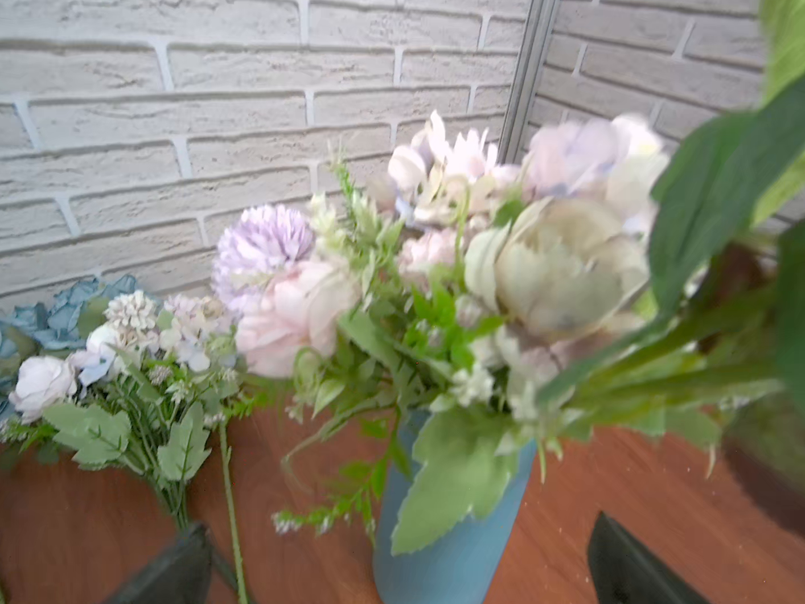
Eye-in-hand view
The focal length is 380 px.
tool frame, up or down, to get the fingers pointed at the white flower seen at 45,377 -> down
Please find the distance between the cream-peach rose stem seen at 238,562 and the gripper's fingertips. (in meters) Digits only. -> 0.300
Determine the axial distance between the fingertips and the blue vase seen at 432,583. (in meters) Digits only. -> 0.097
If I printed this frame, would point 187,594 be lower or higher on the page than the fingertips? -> lower
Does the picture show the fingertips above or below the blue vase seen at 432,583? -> above
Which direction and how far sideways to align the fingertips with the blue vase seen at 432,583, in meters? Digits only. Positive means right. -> +0.023
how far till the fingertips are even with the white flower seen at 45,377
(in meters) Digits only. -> 0.199
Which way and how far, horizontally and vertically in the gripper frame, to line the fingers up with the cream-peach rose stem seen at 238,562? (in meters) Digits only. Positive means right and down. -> -0.134, +0.227
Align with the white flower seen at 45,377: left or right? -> left
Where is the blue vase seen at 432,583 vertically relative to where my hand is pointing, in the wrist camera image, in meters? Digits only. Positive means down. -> +0.180
